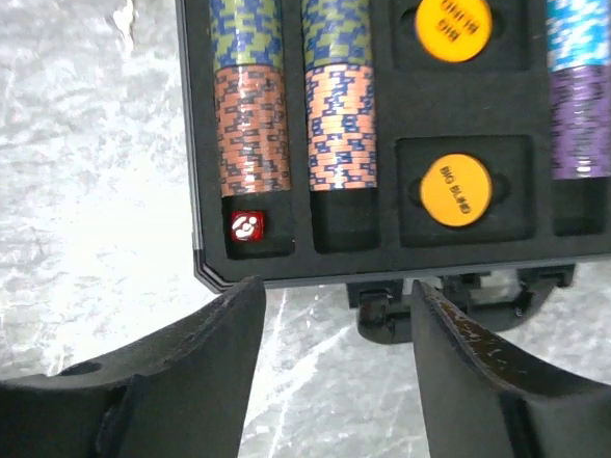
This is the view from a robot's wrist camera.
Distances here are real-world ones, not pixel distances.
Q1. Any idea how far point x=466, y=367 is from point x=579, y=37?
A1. My estimate is 26 centimeters.

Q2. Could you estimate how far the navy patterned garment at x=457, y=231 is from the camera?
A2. No navy patterned garment in view, so I can't say.

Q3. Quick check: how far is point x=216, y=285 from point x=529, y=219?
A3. It comes to 20 centimeters.

